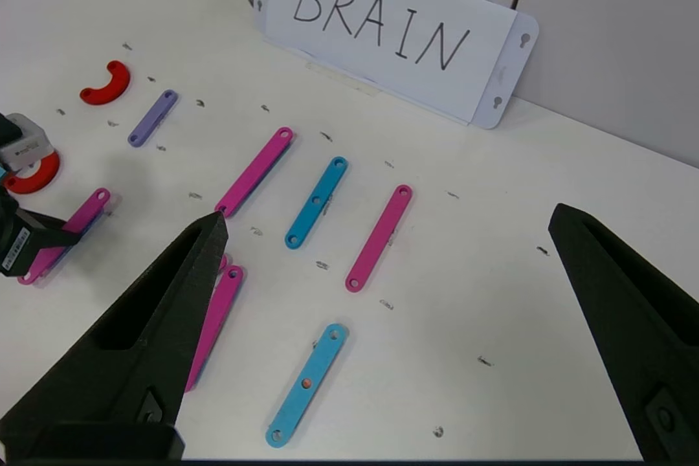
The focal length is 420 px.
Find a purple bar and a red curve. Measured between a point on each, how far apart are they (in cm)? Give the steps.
Purple bar: pixel (152, 118), depth: about 51.5 cm
Red curve: pixel (117, 85), depth: about 54.1 cm
Gap across the image: about 7.7 cm
Depth gap = 54.1 - 51.5 = 2.6 cm
Straight-line distance = sqrt(gap across the image^2 + depth gap^2) = sqrt(7.7^2 + 2.6^2) = 8.1 cm
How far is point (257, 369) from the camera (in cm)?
40.0
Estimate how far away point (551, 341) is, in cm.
38.9
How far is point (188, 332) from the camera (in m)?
0.109
